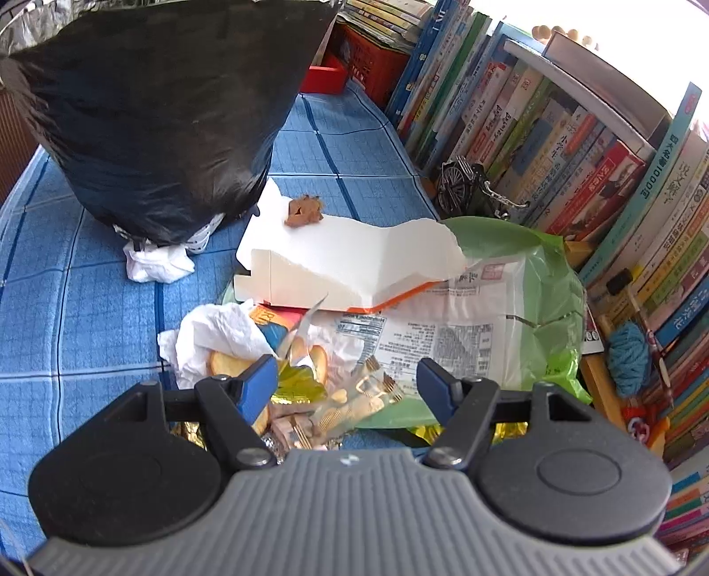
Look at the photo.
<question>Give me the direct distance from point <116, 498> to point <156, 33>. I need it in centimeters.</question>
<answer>14.5 cm</answer>
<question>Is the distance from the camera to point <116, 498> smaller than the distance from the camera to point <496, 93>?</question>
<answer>yes</answer>
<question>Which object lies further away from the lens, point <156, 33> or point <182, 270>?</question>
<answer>point <182, 270></answer>
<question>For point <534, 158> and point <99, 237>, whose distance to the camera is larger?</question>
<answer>point <534, 158></answer>
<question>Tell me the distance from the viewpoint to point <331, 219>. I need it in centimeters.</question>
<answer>33.8 cm</answer>
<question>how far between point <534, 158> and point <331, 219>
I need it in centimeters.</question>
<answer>23.9 cm</answer>
